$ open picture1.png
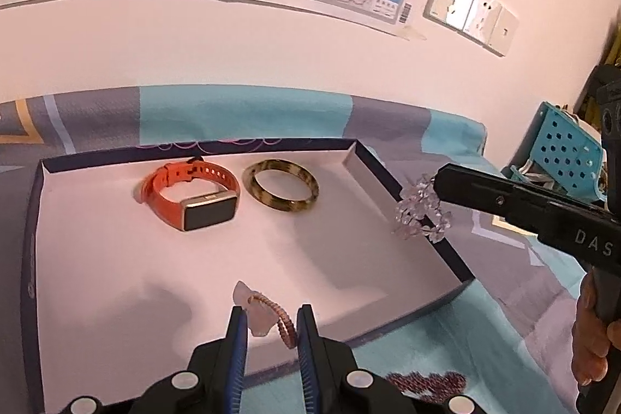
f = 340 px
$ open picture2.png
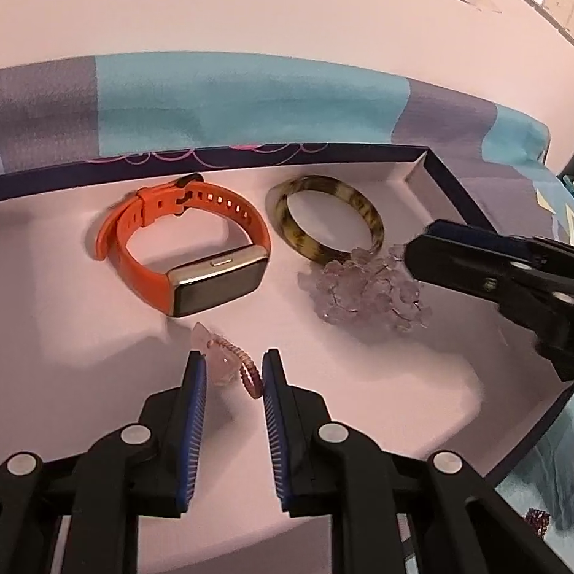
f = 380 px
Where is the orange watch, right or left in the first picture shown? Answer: left
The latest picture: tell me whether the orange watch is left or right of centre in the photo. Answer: left
